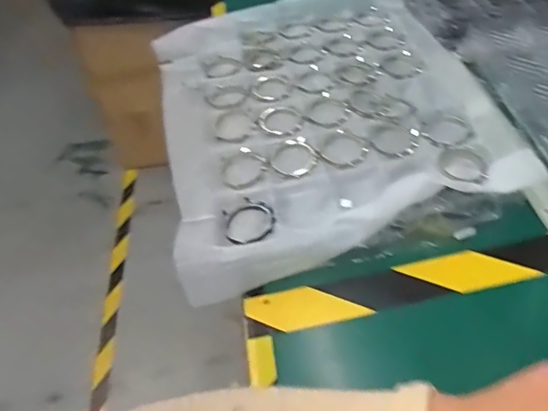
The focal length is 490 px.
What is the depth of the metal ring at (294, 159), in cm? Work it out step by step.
Edges: (269, 161), (318, 161)
Physical span ≈ 5.2 cm
Span in the image = 318 - 269 = 49 px
Distance from the camera = focal length × physical span / span in the image = 490 × 5.2 / 49 = 52.0 cm
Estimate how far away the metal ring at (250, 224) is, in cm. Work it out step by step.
Edges: (224, 222), (276, 222)
Physical span ≈ 4.9 cm
Span in the image = 276 - 224 = 52 px
Distance from the camera = focal length × physical span / span in the image = 490 × 4.9 / 52 = 46.2 cm
